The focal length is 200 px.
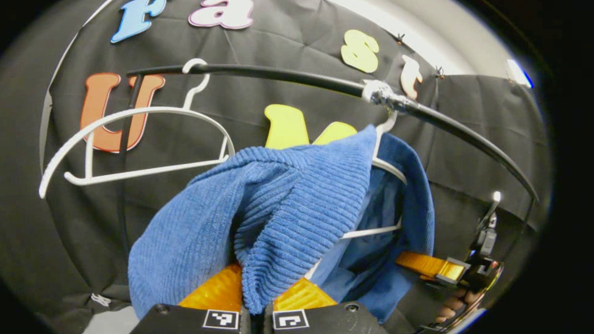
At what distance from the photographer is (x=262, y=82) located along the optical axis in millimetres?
533

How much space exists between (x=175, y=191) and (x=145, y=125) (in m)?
0.251

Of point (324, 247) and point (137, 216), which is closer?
point (324, 247)

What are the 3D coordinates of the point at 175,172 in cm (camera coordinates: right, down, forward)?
(-35.7, 1.5, 49.9)

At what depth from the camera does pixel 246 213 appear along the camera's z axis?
0.113 m

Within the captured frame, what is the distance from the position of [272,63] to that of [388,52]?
58.5 cm

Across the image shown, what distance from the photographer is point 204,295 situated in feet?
0.232

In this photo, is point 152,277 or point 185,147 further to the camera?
point 185,147

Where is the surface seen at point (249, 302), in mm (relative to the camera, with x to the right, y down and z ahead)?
(-19, 76, 72)

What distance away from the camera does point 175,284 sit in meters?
0.084

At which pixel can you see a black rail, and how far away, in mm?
(296, 76), 190 mm

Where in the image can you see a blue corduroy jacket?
[290,213]

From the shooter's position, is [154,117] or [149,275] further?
[154,117]

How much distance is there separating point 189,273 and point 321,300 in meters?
0.082

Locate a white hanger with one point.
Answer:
(388, 167)

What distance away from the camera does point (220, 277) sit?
0.093 metres

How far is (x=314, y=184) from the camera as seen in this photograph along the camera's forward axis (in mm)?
113

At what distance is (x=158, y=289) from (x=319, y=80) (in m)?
0.250

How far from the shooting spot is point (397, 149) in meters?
0.190

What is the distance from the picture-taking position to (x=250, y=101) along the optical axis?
0.539 metres
